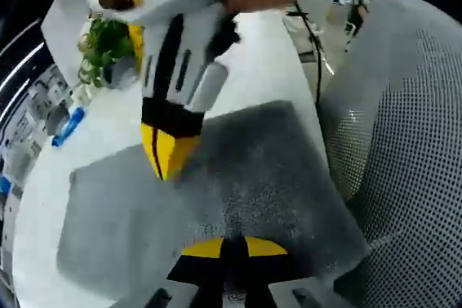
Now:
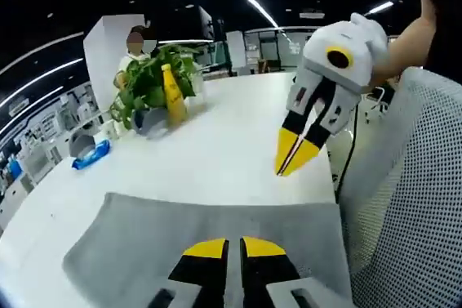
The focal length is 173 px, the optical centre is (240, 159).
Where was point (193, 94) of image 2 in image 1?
hidden
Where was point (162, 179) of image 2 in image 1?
[137, 117]
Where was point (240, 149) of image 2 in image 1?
hidden
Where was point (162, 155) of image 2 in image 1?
[135, 98]
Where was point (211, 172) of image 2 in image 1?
hidden
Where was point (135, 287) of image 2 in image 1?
[122, 232]
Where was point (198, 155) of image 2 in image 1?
hidden
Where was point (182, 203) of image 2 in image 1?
hidden
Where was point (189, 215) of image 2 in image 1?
hidden
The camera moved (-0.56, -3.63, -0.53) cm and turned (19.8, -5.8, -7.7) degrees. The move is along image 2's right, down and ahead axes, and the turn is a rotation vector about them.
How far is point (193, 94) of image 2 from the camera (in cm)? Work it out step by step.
Match in image 1: hidden, so can't triangulate
Estimated depth ≈ 60.2 cm
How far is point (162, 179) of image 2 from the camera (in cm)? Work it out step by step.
Match in image 1: (137, 117)
Lens distortion: too large to triangulate
Estimated depth ≈ 29.9 cm
